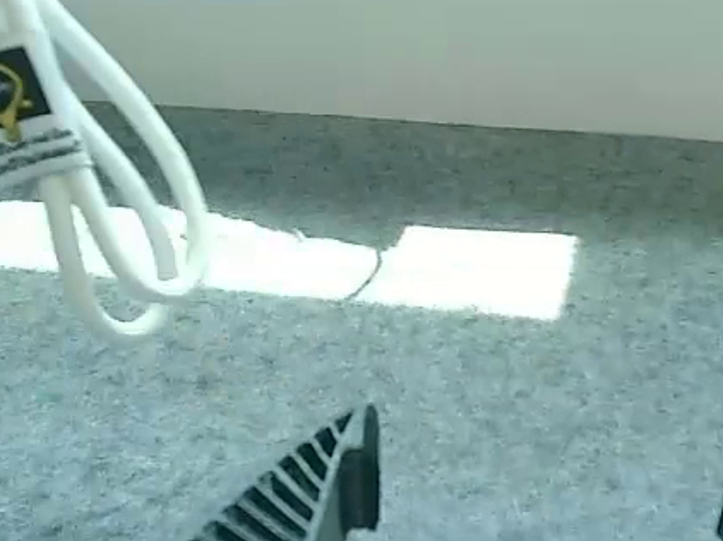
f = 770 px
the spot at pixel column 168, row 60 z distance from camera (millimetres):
492
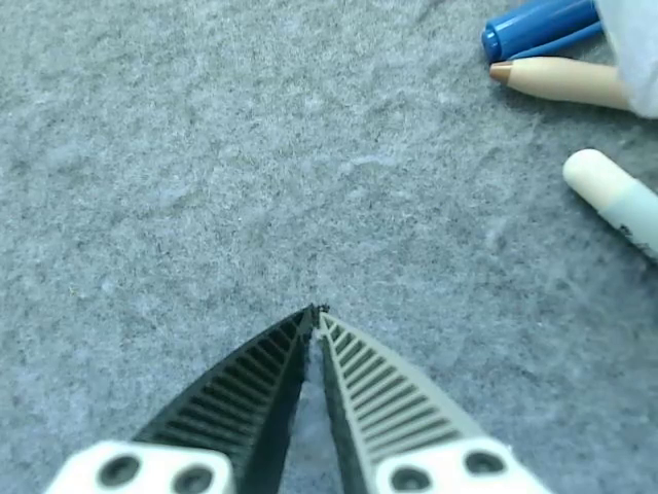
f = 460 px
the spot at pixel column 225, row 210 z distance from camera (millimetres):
153
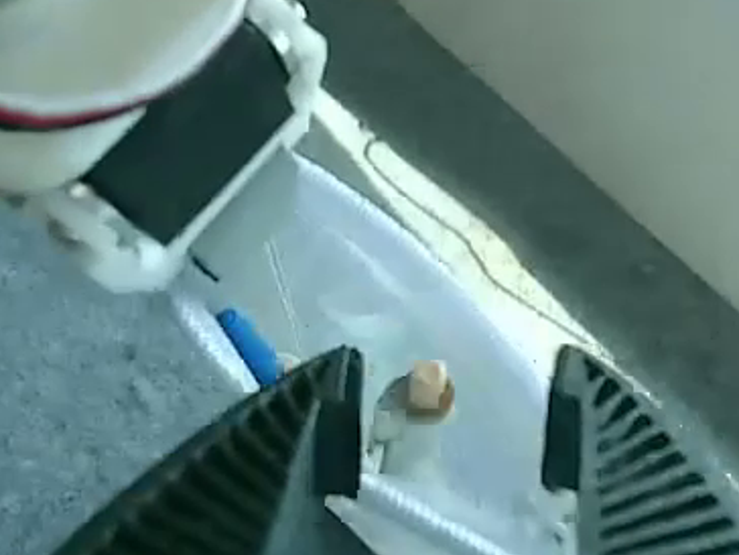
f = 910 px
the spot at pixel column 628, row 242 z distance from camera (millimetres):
541
